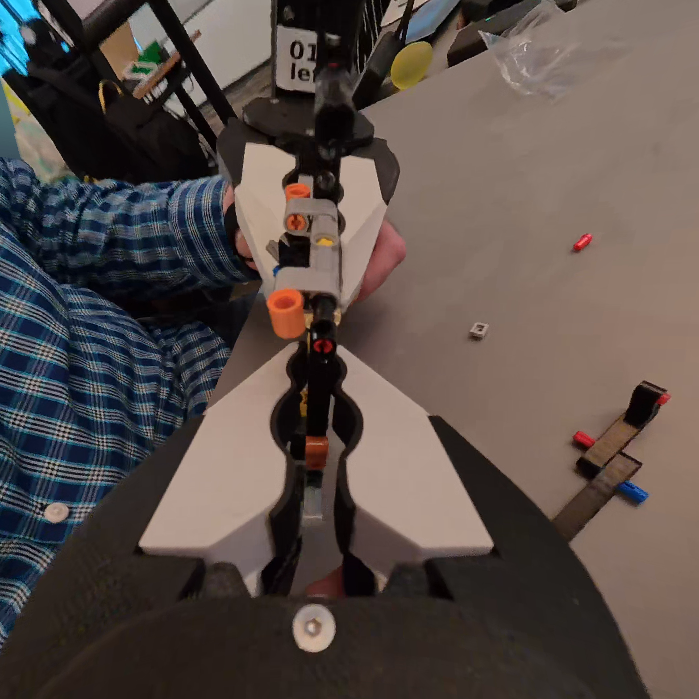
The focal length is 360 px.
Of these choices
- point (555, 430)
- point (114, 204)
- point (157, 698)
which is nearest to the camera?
point (157, 698)

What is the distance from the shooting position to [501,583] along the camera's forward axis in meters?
0.058

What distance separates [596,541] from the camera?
145 mm

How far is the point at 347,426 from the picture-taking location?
103 mm

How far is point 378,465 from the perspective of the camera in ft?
0.258

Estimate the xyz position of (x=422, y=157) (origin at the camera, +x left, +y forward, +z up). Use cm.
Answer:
(-6.8, 38.2, 18.7)

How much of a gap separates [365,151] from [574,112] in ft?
0.712

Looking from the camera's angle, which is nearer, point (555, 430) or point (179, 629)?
point (179, 629)

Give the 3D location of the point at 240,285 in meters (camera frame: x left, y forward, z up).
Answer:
(0.131, 0.421, 0.073)

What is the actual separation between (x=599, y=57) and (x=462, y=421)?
354mm

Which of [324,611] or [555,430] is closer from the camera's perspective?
[324,611]

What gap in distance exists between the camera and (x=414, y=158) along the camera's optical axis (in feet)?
1.271

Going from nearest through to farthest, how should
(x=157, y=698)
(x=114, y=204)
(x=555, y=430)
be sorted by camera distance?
(x=157, y=698)
(x=555, y=430)
(x=114, y=204)

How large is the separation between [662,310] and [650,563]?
120mm

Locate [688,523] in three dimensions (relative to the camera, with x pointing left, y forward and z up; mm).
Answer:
(-123, 139, -65)

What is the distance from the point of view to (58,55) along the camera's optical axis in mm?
1175

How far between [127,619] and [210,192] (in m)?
0.315

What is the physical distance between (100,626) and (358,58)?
1.520 meters

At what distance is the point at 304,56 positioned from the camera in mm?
207

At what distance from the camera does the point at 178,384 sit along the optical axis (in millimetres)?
324

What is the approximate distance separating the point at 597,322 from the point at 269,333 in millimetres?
232

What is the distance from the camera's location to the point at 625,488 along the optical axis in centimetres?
14.7

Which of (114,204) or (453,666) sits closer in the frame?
(453,666)
